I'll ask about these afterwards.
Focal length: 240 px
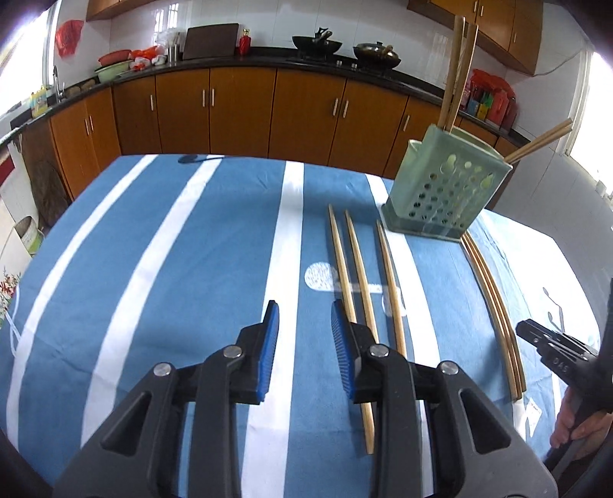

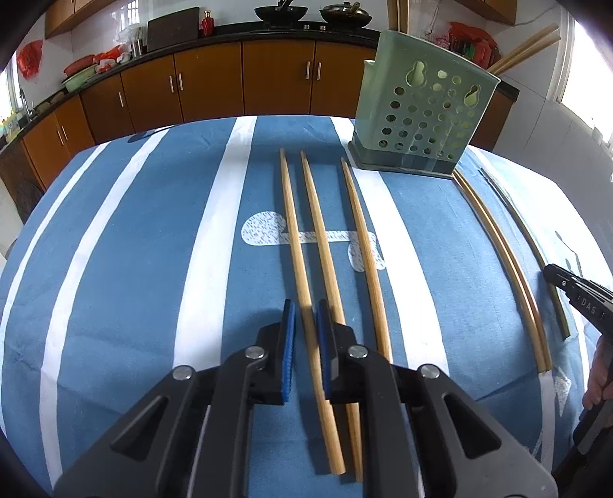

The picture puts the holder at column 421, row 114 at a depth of 0.17 m.
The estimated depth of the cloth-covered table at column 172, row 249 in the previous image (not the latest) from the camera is 0.21 m.
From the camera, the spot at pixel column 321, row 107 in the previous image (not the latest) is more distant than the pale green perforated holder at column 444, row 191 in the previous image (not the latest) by 0.91 m.
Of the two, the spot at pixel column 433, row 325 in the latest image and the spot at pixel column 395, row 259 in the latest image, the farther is the spot at pixel column 395, row 259 in the latest image.
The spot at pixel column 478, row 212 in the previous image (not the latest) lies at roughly 0.25 m from the camera.
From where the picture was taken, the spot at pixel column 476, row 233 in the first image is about 0.33 m away.
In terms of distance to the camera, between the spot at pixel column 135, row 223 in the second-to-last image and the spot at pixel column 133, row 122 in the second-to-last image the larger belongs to the spot at pixel column 133, row 122 in the second-to-last image.
